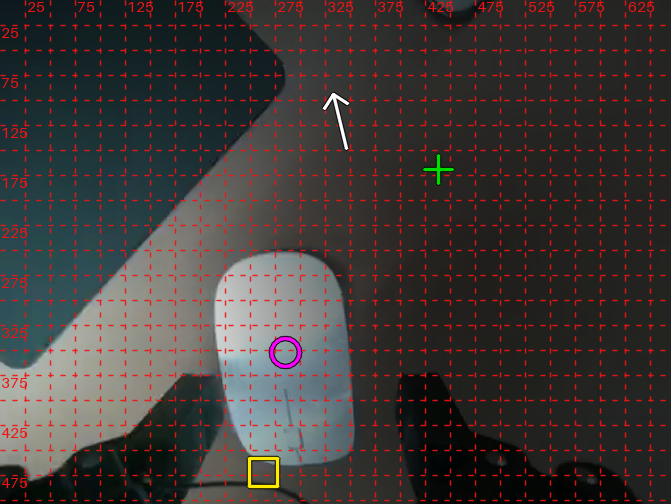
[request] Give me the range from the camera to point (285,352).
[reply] About 18 cm.
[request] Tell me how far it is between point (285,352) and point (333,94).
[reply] That's roughly 11 cm.
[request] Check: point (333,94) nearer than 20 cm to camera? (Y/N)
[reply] Y
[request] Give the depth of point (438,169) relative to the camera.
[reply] It's roughly 18 cm from the lens.
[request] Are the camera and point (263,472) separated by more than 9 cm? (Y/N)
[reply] Y
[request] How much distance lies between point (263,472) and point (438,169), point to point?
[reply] Somewhere around 18 cm.
